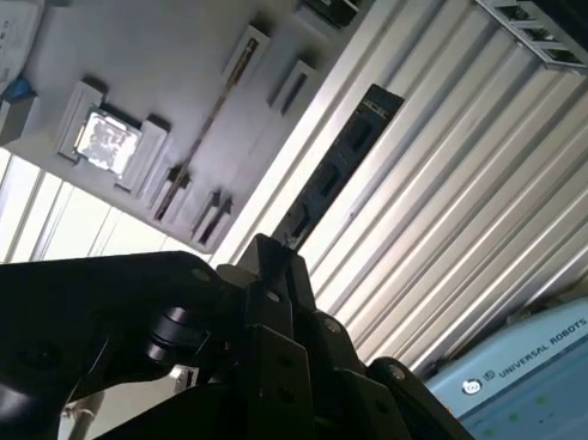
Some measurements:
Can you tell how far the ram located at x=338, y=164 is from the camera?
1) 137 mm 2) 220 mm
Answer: 1) 137 mm
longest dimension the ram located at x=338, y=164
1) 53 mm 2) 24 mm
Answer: 1) 53 mm
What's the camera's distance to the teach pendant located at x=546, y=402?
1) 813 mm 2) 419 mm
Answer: 2) 419 mm
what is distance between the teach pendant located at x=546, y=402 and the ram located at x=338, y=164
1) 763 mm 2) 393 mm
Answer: 2) 393 mm
